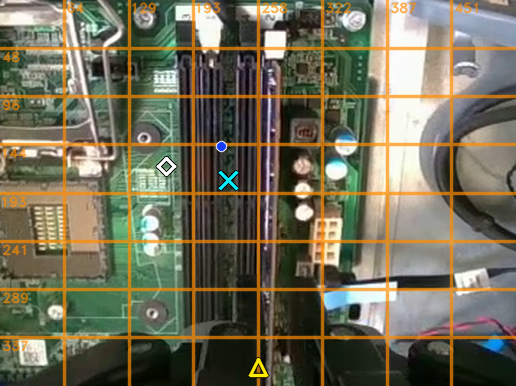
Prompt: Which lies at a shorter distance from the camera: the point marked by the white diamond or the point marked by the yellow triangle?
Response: the point marked by the yellow triangle

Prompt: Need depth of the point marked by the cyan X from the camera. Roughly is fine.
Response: 0.21 meters

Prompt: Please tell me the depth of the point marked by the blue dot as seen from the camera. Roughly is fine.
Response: 0.20 meters

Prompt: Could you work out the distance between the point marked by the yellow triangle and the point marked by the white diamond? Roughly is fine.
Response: 0.12 meters

